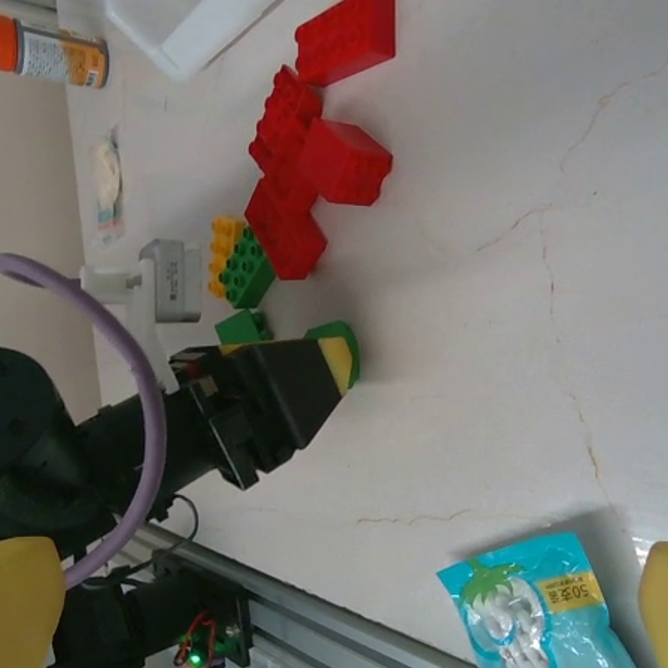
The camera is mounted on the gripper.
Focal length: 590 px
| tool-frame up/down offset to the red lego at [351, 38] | 0.085 m up |
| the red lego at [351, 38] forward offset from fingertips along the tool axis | 0.286 m |
